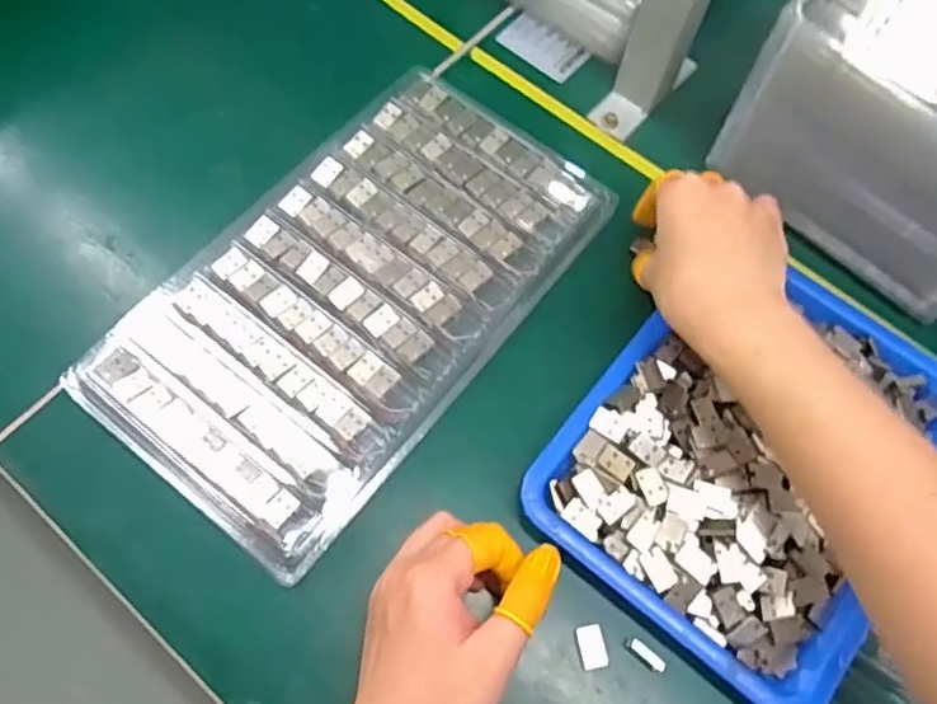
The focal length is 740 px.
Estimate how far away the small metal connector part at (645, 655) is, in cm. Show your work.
Edges: (627, 639), (664, 671)
Physical size ≈ 2.4 cm
Size in the image = sqrt((664 - 627)^2 + (671 - 639)^2) = 49 px
Distance = focal length * physical size / size in the image = 740 * 2.4 / 49 = 36.2 cm
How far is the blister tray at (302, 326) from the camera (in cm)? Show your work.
Edges: (496, 118), (173, 487)
Physical size ≈ 28.2 cm
Size in the image = sqrt((496 - 173)^2 + (487 - 118)^2) = 490 px
Distance = focal length * physical size / size in the image = 740 * 28.2 / 490 = 42.6 cm
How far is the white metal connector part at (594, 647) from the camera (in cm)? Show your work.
Edges: (586, 625), (597, 669)
Physical size ≈ 2.2 cm
Size in the image = sqrt((597 - 586)^2 + (669 - 625)^2) = 45 px
Distance = focal length * physical size / size in the image = 740 * 2.2 / 45 = 36.2 cm
